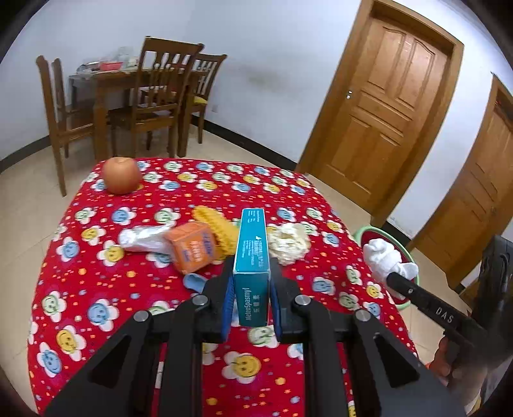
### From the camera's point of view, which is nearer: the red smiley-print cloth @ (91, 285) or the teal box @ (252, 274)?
The teal box.

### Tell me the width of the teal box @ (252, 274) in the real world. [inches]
About 0.7 in.

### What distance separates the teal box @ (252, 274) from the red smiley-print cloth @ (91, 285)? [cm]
About 21.4 cm.

